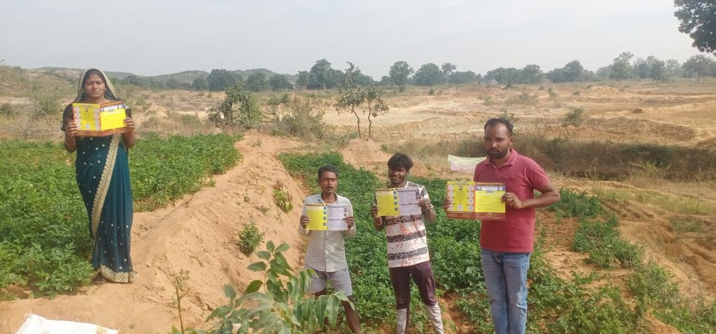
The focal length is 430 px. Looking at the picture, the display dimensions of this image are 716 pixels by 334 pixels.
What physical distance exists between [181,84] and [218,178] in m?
71.5

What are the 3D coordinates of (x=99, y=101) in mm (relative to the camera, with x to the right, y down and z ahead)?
(-2316, -588, 3842)

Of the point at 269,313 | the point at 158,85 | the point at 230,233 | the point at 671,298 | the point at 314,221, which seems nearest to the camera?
the point at 269,313

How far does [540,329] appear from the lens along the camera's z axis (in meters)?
4.52

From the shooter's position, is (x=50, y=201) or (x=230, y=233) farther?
(x=230, y=233)

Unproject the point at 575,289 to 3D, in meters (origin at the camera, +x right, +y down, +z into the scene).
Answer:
(2.51, 1.41, 4.95)

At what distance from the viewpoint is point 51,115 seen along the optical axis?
2042 centimetres

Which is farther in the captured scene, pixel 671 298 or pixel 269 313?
pixel 671 298

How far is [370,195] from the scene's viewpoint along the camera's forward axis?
9.98 meters

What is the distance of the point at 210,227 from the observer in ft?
19.5

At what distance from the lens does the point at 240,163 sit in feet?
32.2

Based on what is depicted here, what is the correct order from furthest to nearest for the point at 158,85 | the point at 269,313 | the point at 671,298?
the point at 158,85 → the point at 671,298 → the point at 269,313

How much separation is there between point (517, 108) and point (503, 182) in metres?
40.6

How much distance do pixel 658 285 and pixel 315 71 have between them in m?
65.0

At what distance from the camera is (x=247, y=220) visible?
6.84m

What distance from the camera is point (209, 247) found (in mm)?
5512

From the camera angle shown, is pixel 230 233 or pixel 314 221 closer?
pixel 314 221

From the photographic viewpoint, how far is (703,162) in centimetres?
1625

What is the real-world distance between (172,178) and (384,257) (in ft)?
11.7

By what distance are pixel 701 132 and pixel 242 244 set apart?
24966 mm

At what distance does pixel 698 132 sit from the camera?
22.0m

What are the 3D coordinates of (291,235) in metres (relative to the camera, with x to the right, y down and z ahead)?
(-1.24, 1.29, 8.02)

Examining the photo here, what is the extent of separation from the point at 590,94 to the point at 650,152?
37.7 meters
